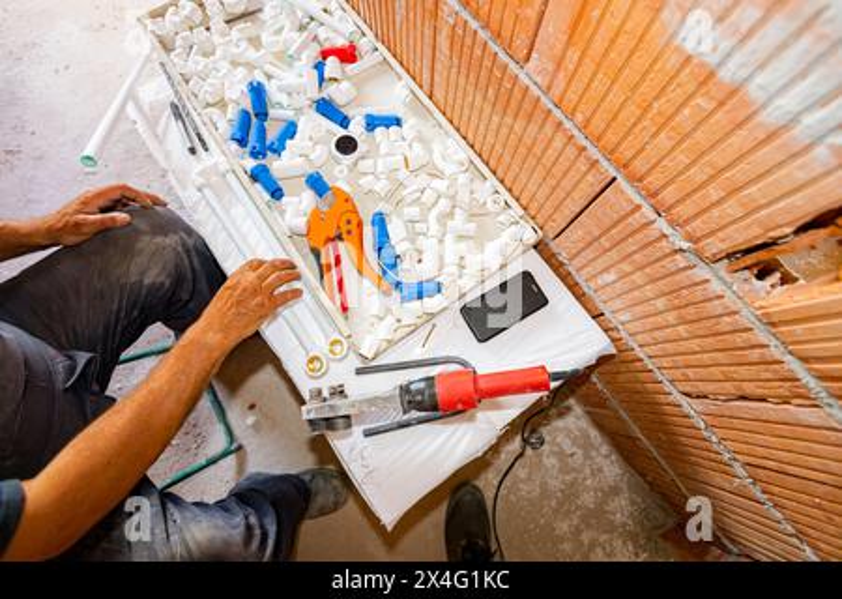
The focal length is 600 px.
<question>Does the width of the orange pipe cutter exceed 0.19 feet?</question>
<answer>Yep.</answer>
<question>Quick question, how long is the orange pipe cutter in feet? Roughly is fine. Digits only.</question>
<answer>1</answer>
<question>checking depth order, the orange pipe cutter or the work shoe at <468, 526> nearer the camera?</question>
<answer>orange pipe cutter</answer>
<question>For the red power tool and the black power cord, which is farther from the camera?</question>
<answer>black power cord</answer>
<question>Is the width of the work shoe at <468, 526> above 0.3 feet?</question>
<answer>Yep.</answer>
